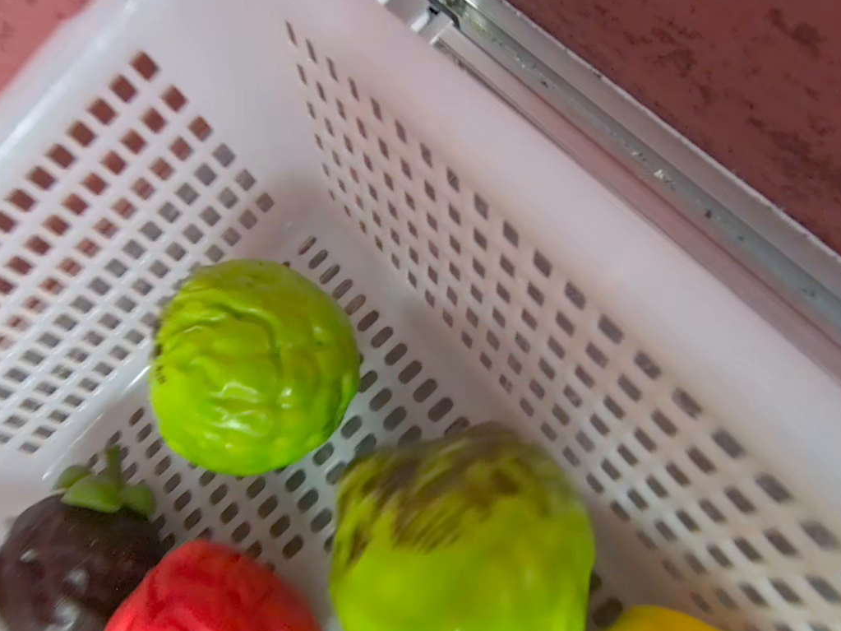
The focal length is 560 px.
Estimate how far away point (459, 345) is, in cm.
20.8
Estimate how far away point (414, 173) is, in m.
0.160
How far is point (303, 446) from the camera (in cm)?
19.0
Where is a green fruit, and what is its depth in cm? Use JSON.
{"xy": [258, 355], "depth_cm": 17.7}
